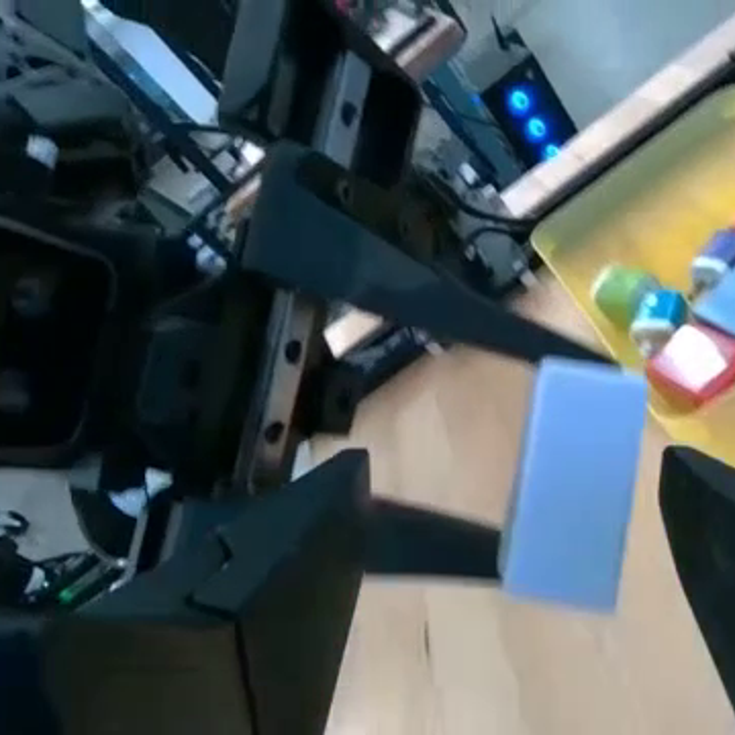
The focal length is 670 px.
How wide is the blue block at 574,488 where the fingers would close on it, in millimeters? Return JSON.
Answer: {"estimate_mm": 16}
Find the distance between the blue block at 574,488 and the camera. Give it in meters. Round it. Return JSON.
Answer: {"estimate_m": 0.09}
